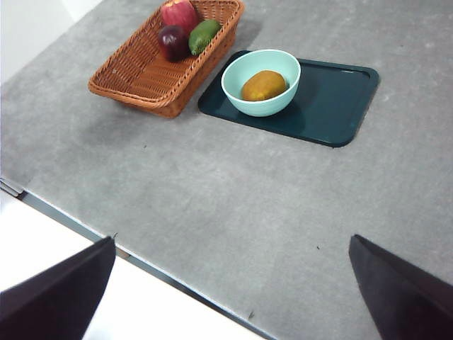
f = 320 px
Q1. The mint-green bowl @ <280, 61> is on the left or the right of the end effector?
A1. Right.

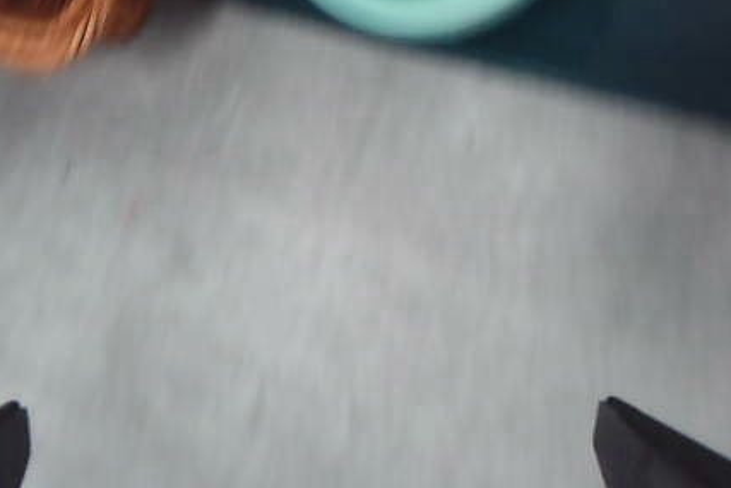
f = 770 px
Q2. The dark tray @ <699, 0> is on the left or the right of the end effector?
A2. Right.

